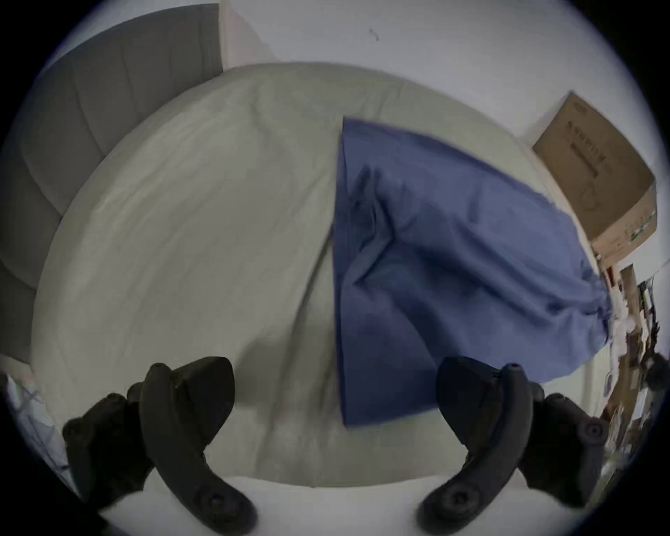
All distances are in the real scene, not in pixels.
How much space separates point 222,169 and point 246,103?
0.19 meters

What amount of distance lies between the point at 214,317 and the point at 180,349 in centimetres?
3.0

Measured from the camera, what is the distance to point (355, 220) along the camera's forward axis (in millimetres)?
133

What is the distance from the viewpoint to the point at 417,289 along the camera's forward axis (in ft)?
0.34

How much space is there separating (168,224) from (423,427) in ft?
0.73

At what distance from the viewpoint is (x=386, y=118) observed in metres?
0.22

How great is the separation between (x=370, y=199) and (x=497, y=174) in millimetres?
229

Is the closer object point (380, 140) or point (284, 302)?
point (284, 302)

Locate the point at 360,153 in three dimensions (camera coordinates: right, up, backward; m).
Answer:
(0.024, 0.110, -0.167)

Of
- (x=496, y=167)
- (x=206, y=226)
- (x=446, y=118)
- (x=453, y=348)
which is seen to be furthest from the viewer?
(x=446, y=118)

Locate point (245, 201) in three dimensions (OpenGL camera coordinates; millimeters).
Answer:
(-65, 49, -130)

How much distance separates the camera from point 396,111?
0.783 ft

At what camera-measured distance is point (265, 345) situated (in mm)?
94

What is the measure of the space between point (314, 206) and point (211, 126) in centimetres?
21.2

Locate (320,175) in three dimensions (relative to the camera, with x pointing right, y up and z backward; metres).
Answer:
(-0.012, 0.075, -0.148)

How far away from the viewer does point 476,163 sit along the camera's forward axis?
0.657ft

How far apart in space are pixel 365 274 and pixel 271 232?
0.07 m

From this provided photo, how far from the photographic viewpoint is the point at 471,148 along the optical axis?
22.4 centimetres

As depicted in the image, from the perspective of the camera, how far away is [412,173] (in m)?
0.15

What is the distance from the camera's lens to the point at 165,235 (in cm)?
11.3

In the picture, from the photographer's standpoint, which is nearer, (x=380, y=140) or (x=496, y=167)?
(x=380, y=140)

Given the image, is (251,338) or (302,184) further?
(302,184)

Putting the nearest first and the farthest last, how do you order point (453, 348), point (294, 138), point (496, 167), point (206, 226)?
point (453, 348) < point (206, 226) < point (294, 138) < point (496, 167)
